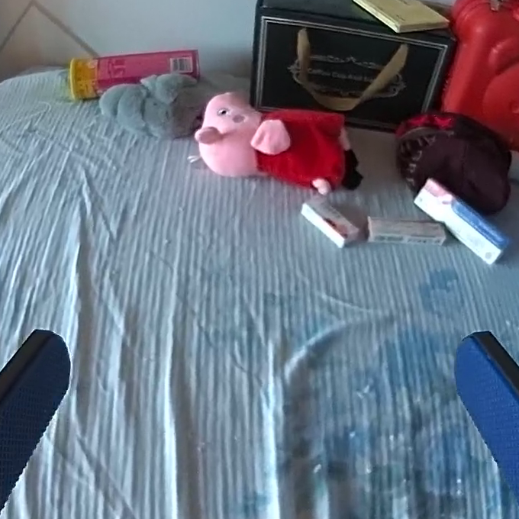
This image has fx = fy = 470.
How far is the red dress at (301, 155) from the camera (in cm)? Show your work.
Physical size ≈ 9.4 cm
Endpoints: (299, 185), (305, 111)
Size in the image = sqrt((305 - 299)^2 + (185 - 111)^2) = 74 px
Distance from the camera = focal length * physical size / size in the image = 470 * 9.4 / 74 = 59.7 cm
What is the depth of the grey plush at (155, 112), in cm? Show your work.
Physical size ≈ 9.2 cm
Endpoints: (155, 75), (155, 137)
Size in the image = 137 - 75 = 62 px
Distance from the camera = focal length * physical size / size in the image = 470 * 9.2 / 62 = 69.7 cm
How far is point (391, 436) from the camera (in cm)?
41.1
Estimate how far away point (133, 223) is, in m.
0.576
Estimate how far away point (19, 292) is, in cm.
49.2
